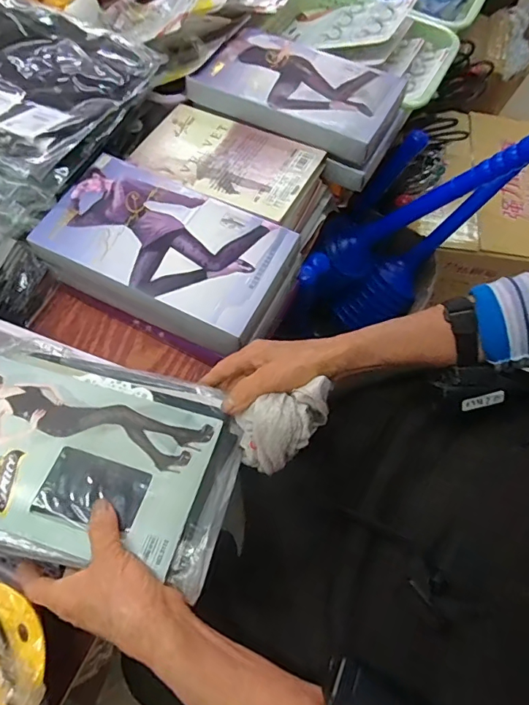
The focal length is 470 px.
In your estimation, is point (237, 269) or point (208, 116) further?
point (208, 116)

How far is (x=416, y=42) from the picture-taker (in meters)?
0.762

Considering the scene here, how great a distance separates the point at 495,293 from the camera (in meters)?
0.412

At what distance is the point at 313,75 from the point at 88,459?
0.582 meters

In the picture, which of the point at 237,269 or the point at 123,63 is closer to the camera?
the point at 237,269

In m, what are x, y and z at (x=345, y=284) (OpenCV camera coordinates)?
(0.143, -0.119, 0.836)

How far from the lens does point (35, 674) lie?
13.27 inches

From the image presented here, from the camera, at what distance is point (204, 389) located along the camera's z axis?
1.522 feet

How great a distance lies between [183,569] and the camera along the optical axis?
1.238 ft

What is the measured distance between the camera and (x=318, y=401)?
41.7cm

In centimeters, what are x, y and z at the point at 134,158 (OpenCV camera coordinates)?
(-17.5, -26.0, 63.3)

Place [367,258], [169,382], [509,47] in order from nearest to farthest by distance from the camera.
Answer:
[169,382]
[367,258]
[509,47]

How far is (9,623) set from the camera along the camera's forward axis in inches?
14.19

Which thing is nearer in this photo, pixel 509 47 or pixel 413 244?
pixel 413 244

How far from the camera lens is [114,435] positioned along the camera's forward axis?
0.422 meters

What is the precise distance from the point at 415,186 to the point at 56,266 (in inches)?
26.55

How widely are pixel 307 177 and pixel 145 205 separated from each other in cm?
20.6

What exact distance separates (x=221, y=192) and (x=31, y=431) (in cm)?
35.3

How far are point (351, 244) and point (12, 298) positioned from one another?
51.3 centimetres

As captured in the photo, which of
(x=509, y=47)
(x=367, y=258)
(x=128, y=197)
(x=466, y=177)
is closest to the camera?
(x=128, y=197)

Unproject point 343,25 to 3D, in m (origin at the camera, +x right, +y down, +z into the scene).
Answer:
(0.130, -0.535, 0.773)

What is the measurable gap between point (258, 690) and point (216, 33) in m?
0.776

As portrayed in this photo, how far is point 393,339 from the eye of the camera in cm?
42.2
